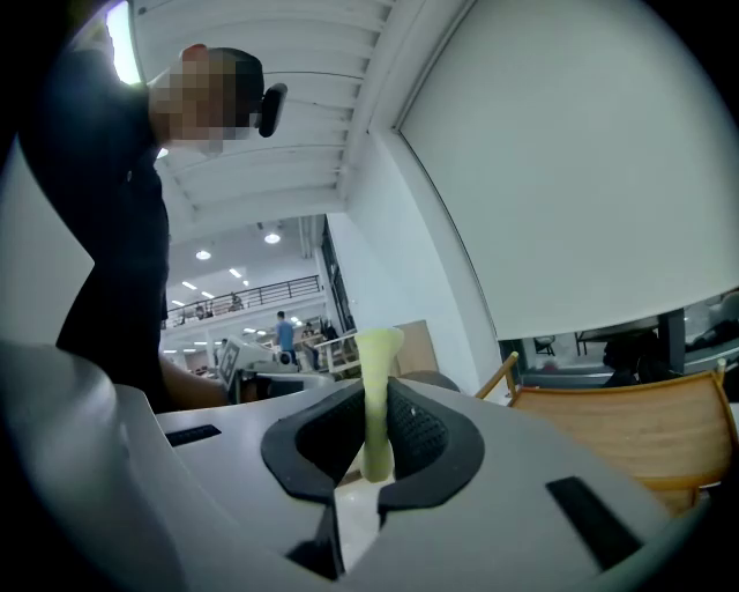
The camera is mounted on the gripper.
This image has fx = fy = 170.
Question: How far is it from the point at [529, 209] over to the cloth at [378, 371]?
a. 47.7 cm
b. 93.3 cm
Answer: b

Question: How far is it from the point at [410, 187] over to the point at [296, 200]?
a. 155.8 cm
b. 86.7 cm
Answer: a

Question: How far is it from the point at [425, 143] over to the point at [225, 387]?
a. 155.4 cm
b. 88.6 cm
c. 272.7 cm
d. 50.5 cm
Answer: a

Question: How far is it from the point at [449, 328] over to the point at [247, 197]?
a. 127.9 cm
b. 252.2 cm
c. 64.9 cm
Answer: b

